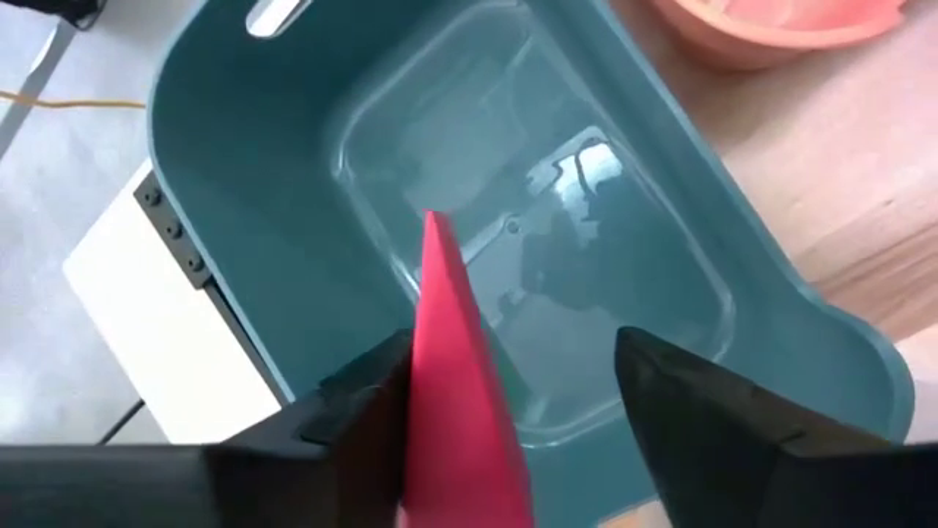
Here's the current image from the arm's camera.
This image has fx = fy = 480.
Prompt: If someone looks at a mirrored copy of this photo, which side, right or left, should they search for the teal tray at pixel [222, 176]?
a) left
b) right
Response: b

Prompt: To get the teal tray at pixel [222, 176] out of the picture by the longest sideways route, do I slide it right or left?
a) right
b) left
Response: a

